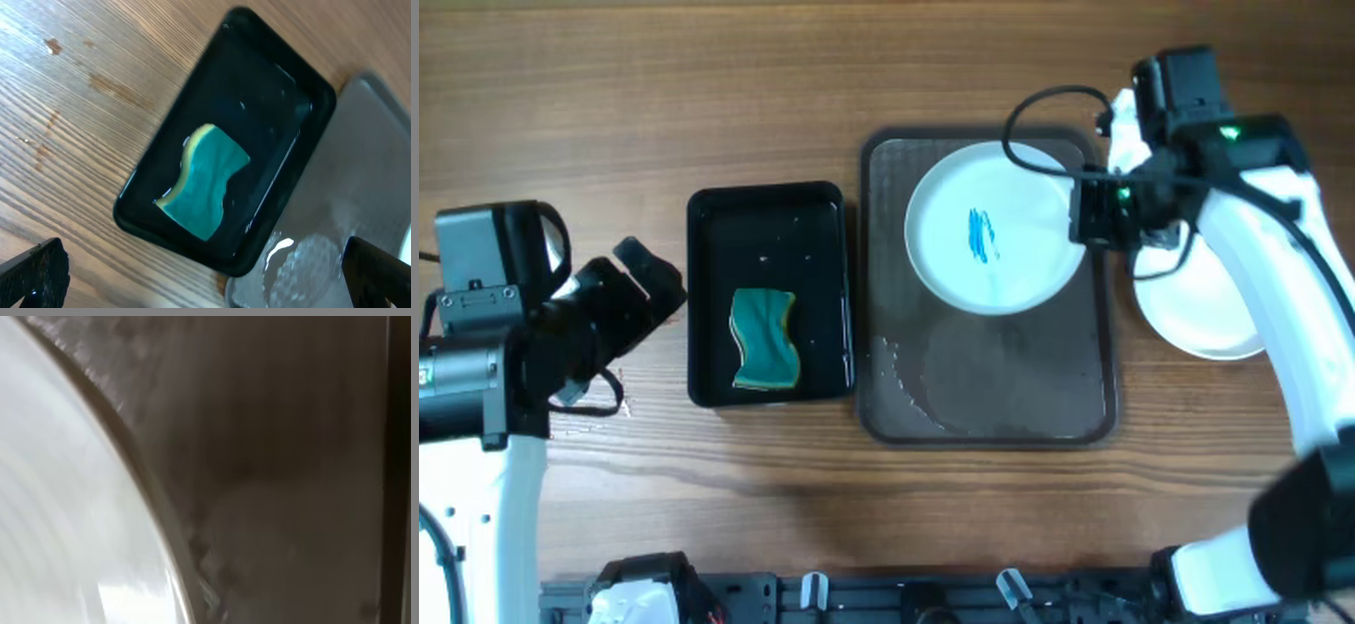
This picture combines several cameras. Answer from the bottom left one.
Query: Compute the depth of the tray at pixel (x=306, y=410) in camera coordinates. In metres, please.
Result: 0.231
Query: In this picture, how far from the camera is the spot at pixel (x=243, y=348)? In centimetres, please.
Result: 23.5
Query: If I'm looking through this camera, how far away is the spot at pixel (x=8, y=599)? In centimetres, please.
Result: 12.1
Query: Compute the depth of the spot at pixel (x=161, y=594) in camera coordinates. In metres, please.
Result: 0.098
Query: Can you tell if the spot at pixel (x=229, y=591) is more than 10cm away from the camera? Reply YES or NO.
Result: YES
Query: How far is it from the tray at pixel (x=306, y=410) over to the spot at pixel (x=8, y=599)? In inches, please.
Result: 6.6
